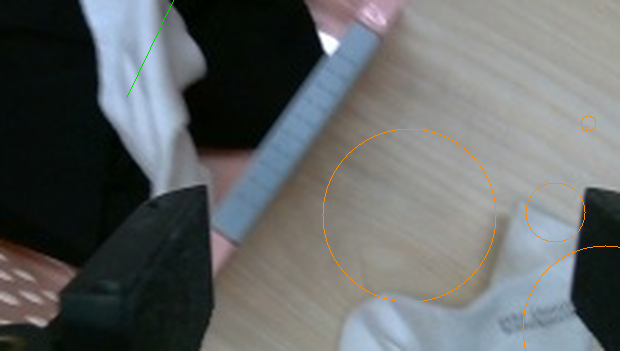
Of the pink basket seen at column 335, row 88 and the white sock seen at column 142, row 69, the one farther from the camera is the white sock.
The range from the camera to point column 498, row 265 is 24.3 centimeters.
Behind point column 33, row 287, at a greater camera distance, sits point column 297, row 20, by 3.5 centimeters.
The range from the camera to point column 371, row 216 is 25.7 centimeters.
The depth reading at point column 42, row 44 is 25.2 centimeters.
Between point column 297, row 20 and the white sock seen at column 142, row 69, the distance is 8.2 centimeters.
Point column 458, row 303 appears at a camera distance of 24.6 centimeters.
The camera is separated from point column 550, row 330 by 23.8 centimeters.
